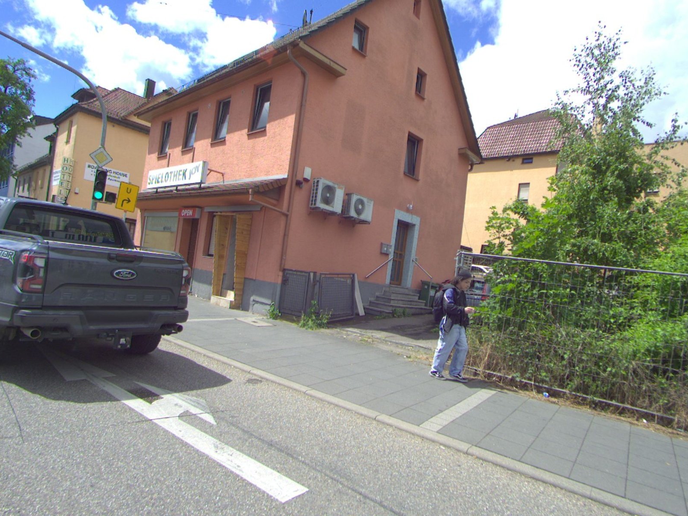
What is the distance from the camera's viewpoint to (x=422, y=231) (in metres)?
14.9

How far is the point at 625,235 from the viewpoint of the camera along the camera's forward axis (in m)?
7.87

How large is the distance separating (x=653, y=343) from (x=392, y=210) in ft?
28.7

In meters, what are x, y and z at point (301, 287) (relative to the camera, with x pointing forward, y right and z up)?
(11.06, -1.11, -0.74)

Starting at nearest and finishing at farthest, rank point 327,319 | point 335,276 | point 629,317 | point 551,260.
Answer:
1. point 551,260
2. point 629,317
3. point 327,319
4. point 335,276

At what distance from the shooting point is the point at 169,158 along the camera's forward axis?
52.8 feet

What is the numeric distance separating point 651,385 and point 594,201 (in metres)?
3.83

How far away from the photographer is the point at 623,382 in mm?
5710

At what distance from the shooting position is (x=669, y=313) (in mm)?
6494

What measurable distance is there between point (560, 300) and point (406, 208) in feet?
25.6

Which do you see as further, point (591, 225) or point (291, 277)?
point (291, 277)

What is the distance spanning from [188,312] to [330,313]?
219 inches

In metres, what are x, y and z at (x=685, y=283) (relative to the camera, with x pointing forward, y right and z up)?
(6.20, 5.06, -0.36)

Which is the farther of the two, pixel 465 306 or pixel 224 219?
pixel 224 219

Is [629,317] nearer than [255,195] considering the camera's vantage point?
Yes

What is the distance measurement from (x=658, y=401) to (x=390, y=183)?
9.39 m

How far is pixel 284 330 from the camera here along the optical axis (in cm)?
900

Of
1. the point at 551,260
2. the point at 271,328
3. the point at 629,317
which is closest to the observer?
the point at 551,260

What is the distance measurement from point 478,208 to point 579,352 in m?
29.8

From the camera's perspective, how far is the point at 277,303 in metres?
10.6

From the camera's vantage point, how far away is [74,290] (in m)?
3.85

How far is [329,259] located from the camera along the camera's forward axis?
38.8 ft

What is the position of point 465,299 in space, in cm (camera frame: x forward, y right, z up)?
(661, 191, -63)
